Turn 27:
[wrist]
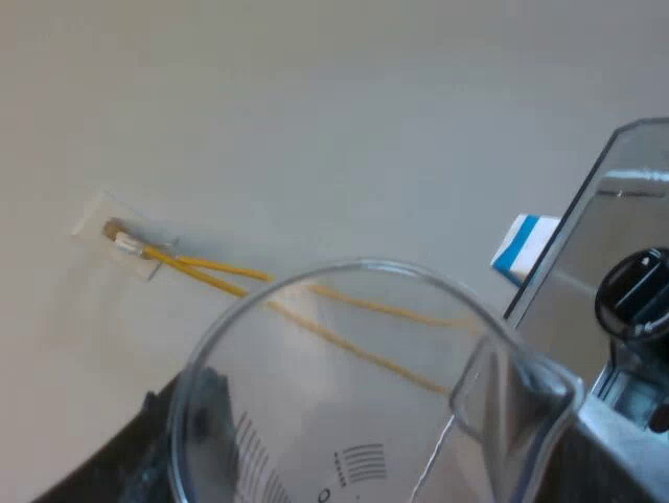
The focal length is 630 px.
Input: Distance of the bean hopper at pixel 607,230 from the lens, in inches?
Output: From where the picture was taken, the bean hopper at pixel 607,230 is about 9.2 inches away.
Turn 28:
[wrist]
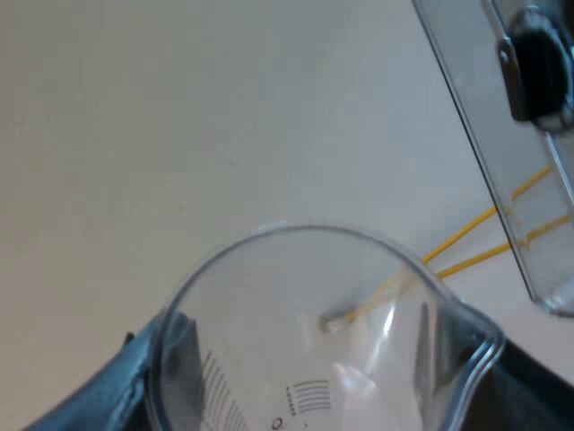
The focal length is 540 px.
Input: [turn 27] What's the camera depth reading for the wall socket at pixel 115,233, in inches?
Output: The distance from the camera to the wall socket at pixel 115,233 is 33.4 inches.
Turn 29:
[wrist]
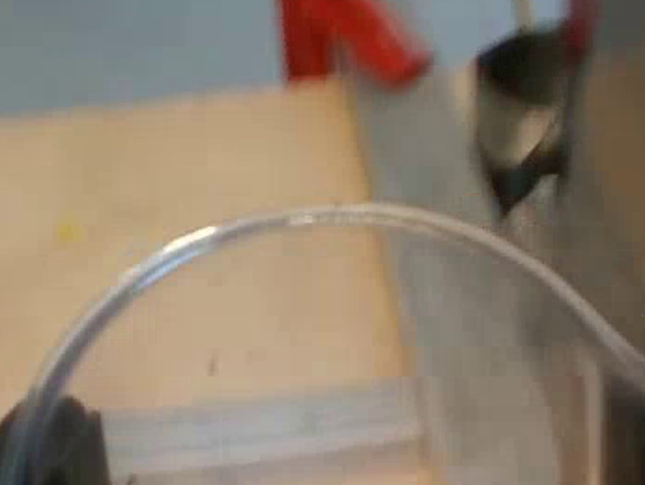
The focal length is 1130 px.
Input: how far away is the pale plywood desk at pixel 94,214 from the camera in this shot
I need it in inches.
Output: The range from the camera to the pale plywood desk at pixel 94,214 is 24.2 inches.
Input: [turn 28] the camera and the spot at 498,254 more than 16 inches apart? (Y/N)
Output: Y
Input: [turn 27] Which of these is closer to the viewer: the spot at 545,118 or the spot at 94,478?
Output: Of the spot at 545,118 and the spot at 94,478, the one in front from the camera's view is the spot at 94,478.
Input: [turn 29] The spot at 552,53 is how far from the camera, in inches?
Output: Seen from the camera, the spot at 552,53 lies at a depth of 21.3 inches.
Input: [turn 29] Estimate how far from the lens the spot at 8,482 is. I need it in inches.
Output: The camera is separated from the spot at 8,482 by 3.8 inches.
